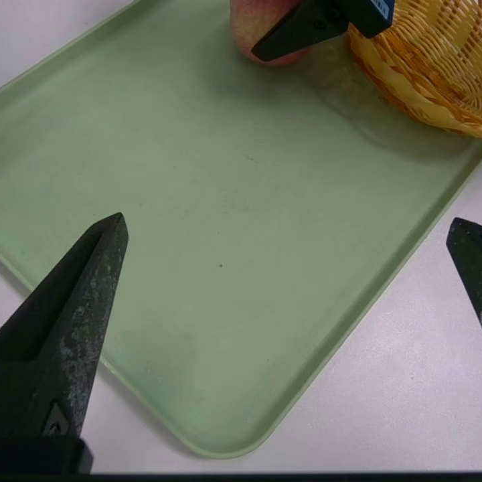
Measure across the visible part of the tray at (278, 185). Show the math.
Actual span: about 27.2 cm
Edge pixels: (41, 62), (363, 313)
Span in the image = sqrt((363 - 41)^2 + (313 - 62)^2) = 408 px
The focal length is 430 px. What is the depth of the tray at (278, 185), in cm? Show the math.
Depth = focal length * actual span / span in the image = 430 * 27.2 / 408 = 28.7 cm
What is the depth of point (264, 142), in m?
0.31
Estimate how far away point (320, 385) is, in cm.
26.1
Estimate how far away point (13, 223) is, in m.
0.26
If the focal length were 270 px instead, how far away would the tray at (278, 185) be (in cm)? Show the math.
Depth = focal length * actual span / span in the image = 270 * 27.2 / 408 = 18.0 cm
